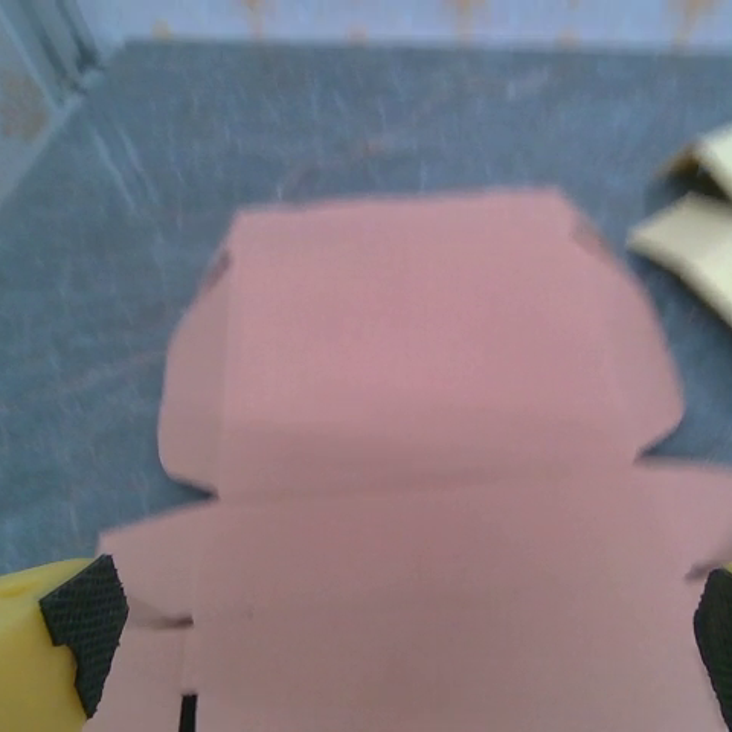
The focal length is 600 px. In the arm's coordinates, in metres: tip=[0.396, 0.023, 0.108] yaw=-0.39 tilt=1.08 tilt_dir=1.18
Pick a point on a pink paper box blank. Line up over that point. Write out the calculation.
Pink paper box blank: pixel (427, 458)
Going straight down, the gripper lands at: (419, 682)
Offset right in the image ≈ 0.005 m
Offset up in the image ≈ 0.073 m
Image right, in the arm's axes = (cos(yaw), sin(yaw)) = (cos(-0.39), sin(-0.39)) = (0.925, -0.380)
Image up, in the arm's axes = (-sin(yaw), cos(yaw)) = (0.380, 0.925)
Move = offset right * image right + offset up * image up = 0.005 * (0.925, -0.380) + 0.073 * (0.380, 0.925) = (0.032, 0.066) m
New position = tip + move = (0.396, 0.023) + (0.032, 0.066) = (0.428, 0.089) m
Length of the move = sqrt(0.032^2 + 0.066^2) = 0.073 m
Lined up to begin with (within 0.02 m)? 0.073 >= 0.02, so no
